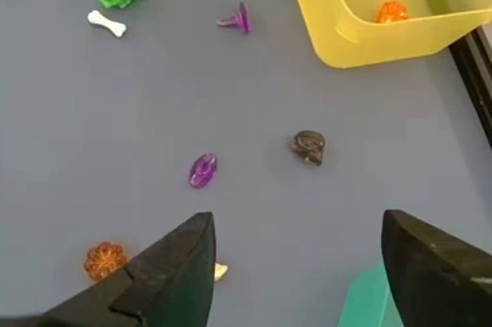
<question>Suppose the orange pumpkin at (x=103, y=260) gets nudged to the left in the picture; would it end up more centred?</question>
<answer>No.</answer>
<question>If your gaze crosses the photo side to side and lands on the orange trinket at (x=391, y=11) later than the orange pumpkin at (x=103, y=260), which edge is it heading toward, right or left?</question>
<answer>Right.</answer>
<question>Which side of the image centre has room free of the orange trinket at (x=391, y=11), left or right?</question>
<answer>Left.</answer>
